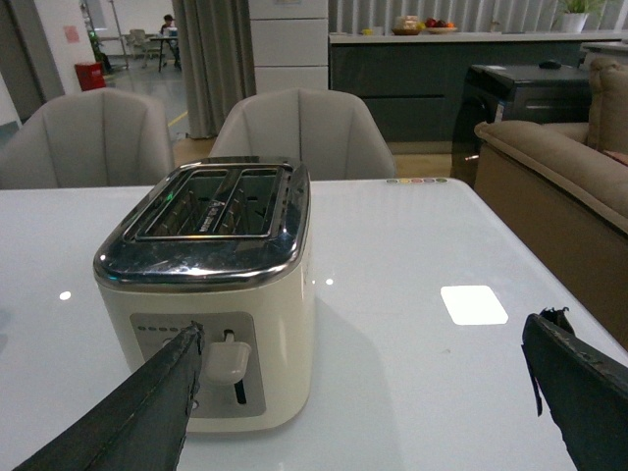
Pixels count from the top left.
Operator: what's the real distance the point at [42, 184] to the point at [571, 400]
Robot: 126.3 centimetres.
Operator: Please tell me the depth of the point at [173, 167] as seen from the camera.
Robot: 98.6 centimetres.
Operator: depth from camera for the point at [357, 452]
Robot: 34.4 centimetres.
